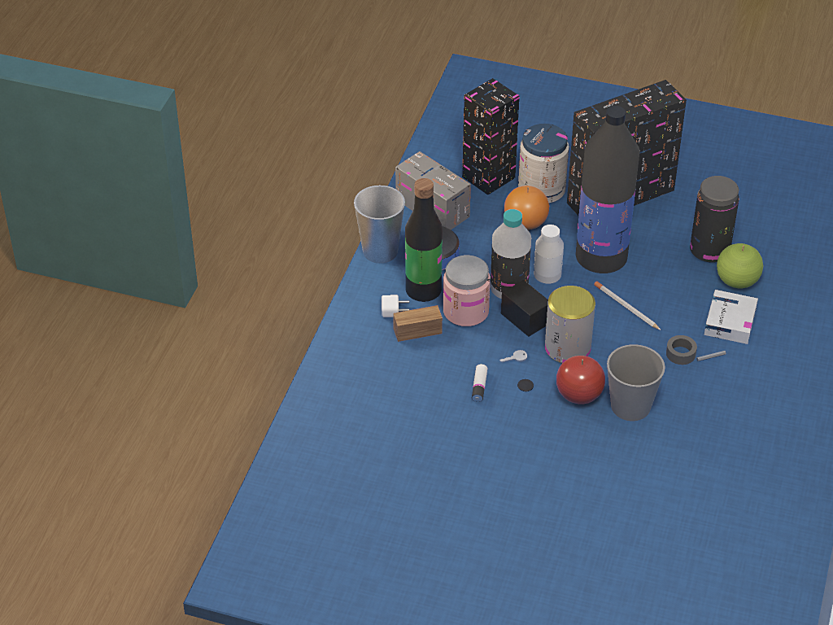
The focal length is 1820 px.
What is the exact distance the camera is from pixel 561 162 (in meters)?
3.12

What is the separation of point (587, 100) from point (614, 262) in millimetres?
457

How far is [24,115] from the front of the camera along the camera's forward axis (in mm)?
3950

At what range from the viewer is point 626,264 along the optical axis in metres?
3.07

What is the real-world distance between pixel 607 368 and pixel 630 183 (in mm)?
300

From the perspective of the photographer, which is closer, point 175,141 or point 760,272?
point 760,272

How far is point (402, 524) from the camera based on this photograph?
268.2 centimetres

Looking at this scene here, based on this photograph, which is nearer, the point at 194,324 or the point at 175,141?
the point at 175,141

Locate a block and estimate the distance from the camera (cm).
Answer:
(525,308), 292.6 cm

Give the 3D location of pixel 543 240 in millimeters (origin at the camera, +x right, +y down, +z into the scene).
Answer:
(209, -118, 2986)

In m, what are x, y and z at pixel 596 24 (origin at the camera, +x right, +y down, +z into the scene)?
(0.495, -0.790, 5.007)

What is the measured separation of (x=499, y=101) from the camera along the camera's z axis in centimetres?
308.0

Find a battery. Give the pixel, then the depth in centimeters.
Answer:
[479,383], 285.4 centimeters

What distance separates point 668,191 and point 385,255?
524 mm

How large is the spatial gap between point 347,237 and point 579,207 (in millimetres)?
1458

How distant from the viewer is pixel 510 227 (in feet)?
9.58

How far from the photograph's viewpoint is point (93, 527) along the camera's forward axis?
3785 mm

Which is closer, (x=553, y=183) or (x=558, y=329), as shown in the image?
(x=558, y=329)

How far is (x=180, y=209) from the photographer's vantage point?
13.309 feet
